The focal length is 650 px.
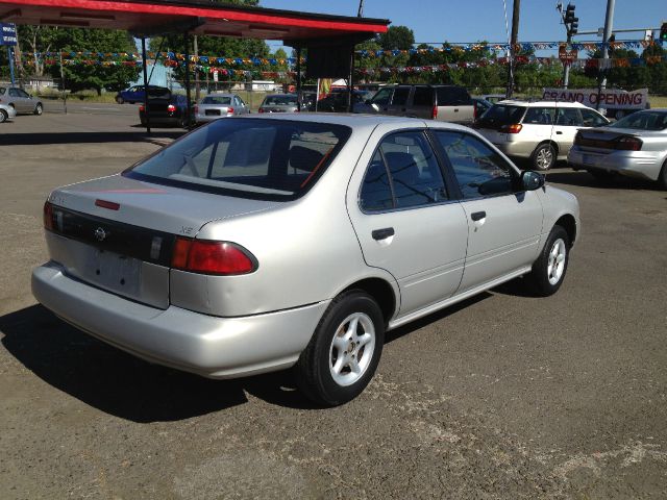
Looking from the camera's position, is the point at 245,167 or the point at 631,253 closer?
the point at 245,167

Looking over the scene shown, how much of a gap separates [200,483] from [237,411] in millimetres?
681

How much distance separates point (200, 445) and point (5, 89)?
3356cm

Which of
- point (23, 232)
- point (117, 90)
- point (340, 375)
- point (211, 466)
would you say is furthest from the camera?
point (117, 90)

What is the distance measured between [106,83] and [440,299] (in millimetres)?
63441

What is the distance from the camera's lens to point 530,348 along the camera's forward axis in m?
4.62

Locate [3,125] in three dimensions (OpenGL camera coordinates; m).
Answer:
(-13.69, 5.17, -26.78)

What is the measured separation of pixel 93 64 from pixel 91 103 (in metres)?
6.52

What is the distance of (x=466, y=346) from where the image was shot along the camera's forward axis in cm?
461

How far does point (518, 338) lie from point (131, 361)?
2763 mm

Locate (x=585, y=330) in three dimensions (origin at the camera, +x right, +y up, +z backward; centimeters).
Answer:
(196, -63, -501)

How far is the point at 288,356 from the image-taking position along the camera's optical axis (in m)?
3.27

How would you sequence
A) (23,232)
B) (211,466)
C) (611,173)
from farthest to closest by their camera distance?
1. (611,173)
2. (23,232)
3. (211,466)

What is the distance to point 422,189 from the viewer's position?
13.6 feet

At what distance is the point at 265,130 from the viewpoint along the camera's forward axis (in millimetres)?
4133

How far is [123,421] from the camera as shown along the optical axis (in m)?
3.45

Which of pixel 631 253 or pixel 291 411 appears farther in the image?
pixel 631 253

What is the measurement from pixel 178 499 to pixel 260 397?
1.01 m

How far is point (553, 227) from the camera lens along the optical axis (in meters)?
5.63

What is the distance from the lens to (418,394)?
387cm

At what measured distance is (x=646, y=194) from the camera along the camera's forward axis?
12.2 meters

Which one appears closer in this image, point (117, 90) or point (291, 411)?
point (291, 411)

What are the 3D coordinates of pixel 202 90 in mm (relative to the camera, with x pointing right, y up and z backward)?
(-11772, 14399, -58062)
